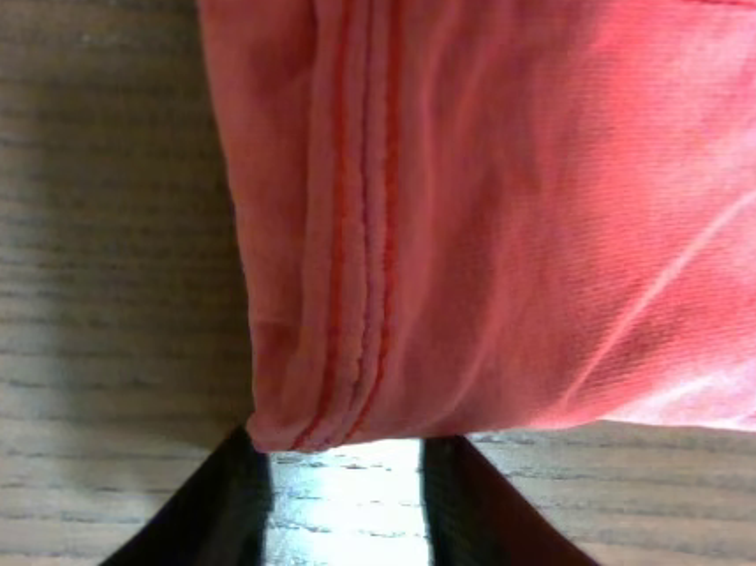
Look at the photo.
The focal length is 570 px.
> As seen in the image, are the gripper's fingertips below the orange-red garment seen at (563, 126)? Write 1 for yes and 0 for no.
1
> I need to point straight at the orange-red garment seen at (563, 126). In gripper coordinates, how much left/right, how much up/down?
right: 1.2 inches, up: 2.1 inches
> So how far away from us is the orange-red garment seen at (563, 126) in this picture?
3.2 inches
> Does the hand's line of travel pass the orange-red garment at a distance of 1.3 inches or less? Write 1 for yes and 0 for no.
0
